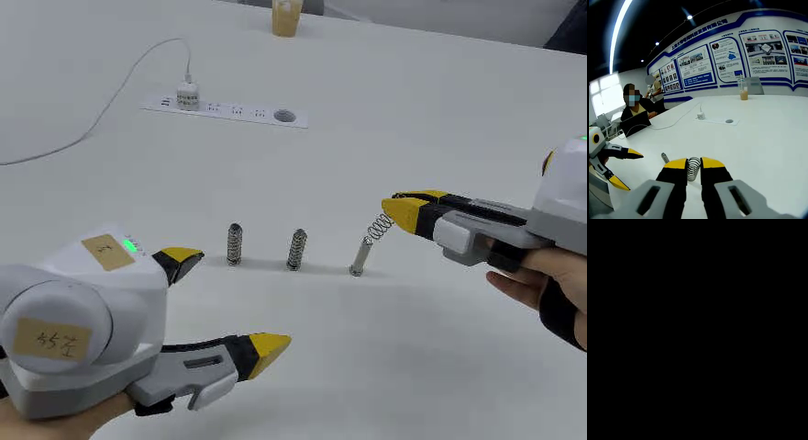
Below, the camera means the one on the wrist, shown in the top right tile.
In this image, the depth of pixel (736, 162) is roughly 22.1 centimeters.
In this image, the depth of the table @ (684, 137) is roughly 41.4 centimeters.
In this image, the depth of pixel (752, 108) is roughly 54.5 centimeters.
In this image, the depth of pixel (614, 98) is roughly 316.4 centimeters.
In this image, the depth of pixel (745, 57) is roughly 162.2 centimeters.
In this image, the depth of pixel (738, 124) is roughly 41.3 centimeters.
